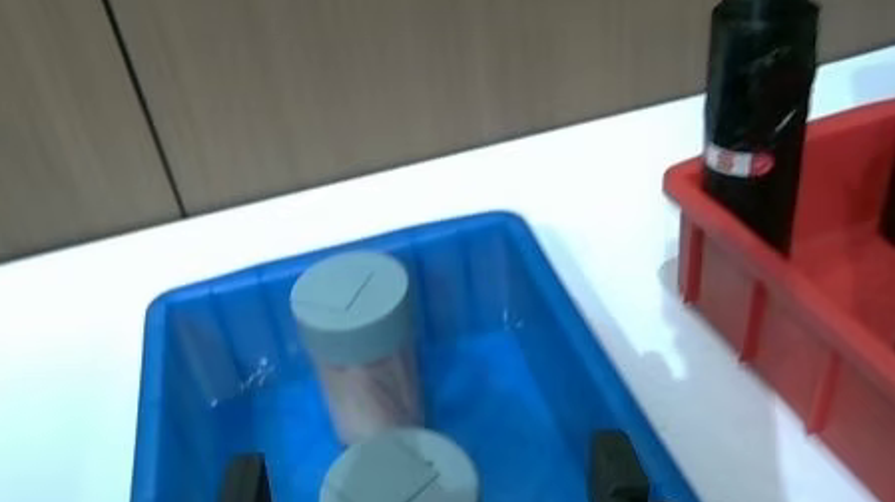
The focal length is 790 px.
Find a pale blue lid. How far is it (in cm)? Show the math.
Location: (349, 301)
Endpoints: (294, 312), (409, 304)
Size in pixels = √((409 - 294)² + (312 - 304)²) = 115 px
Physical size ≈ 4.5 cm
Depth = focal length · physical size / size in pixels = 790 · 4.5 / 115 = 30.9 cm
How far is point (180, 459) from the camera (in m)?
0.300
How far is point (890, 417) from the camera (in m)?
0.278
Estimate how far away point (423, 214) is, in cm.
51.0
